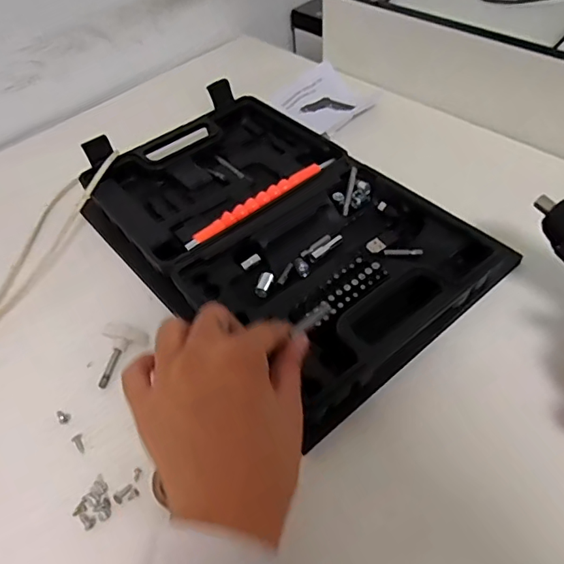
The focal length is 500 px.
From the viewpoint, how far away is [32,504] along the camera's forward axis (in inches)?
12.57

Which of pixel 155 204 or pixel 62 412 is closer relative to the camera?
pixel 62 412

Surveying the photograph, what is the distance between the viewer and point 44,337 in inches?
15.58

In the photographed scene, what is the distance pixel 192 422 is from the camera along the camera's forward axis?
0.756 feet

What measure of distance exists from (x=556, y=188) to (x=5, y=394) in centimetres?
55.3

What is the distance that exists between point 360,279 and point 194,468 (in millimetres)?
200

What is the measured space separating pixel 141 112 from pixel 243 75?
0.497 ft

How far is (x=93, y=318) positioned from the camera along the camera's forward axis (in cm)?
41.1

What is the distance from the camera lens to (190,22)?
67.4 cm

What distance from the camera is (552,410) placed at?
340 millimetres

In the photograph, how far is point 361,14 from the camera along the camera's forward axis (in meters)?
0.578

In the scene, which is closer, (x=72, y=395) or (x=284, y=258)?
(x=72, y=395)

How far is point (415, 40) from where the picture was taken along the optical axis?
55.9cm

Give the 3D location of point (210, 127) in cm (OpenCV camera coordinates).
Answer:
(-7.6, -16.4, 53.3)

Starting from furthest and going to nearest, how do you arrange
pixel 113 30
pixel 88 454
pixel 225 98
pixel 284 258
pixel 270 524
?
pixel 113 30, pixel 225 98, pixel 284 258, pixel 88 454, pixel 270 524

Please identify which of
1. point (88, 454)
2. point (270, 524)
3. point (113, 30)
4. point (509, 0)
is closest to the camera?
point (270, 524)

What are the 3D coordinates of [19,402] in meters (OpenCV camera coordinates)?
(-0.189, 0.087, 0.362)

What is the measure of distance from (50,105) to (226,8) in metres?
0.285

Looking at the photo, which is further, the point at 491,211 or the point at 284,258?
the point at 491,211

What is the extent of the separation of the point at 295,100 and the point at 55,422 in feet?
1.450

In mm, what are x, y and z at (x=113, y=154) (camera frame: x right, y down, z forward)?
(-165, -125, 493)

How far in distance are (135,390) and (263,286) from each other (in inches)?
6.22

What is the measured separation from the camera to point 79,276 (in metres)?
0.442
